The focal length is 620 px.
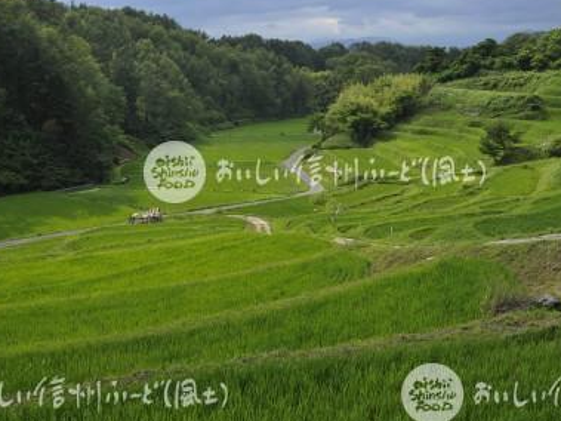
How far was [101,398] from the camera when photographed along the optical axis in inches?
282

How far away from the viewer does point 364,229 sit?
34.5 metres

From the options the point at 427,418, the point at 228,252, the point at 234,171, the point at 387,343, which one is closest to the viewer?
the point at 427,418

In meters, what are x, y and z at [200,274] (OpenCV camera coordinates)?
(-2.63, 2.12, 21.03)

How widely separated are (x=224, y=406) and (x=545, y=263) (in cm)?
935

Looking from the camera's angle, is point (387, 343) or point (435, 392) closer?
point (435, 392)

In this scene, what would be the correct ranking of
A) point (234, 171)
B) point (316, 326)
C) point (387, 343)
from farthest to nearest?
point (234, 171), point (316, 326), point (387, 343)

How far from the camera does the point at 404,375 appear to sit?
7367 millimetres

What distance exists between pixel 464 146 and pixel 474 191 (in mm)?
22340

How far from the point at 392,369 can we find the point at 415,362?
338 mm

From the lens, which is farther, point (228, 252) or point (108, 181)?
point (108, 181)

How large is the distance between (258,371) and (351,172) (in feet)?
192

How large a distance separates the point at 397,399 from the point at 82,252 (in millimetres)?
28357

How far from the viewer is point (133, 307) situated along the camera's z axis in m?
15.3

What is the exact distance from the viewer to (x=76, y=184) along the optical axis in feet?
245

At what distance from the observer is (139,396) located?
7132 mm

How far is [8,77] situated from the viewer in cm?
7861

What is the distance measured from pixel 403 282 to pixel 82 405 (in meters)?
8.06

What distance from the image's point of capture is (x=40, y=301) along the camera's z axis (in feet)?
55.9

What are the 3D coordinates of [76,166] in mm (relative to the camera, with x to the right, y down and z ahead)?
(-24673, -5354, 76943)

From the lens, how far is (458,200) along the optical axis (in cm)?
4308

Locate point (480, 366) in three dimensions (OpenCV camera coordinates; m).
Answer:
(2.38, 1.85, 7.42)

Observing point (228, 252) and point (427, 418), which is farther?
point (228, 252)
